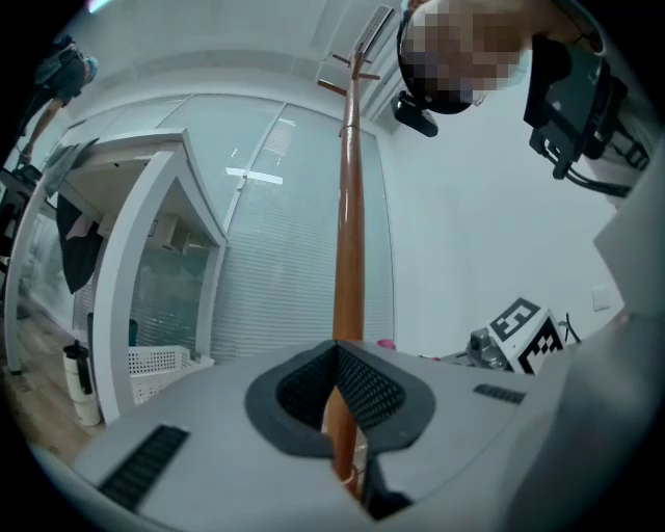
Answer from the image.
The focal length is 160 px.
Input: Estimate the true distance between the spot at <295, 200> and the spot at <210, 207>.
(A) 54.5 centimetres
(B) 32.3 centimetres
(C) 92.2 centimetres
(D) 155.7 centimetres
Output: A
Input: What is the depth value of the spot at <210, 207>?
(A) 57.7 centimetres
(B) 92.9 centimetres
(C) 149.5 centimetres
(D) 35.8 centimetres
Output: D
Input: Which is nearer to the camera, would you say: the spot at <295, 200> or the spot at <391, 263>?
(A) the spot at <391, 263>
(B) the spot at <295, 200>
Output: B
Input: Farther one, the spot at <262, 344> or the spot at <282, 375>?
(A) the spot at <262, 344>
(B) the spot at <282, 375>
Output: A
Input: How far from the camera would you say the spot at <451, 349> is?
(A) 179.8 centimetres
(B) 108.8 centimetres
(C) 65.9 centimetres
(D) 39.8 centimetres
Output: C
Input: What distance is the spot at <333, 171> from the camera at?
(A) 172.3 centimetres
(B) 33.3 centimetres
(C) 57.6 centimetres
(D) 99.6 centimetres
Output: D
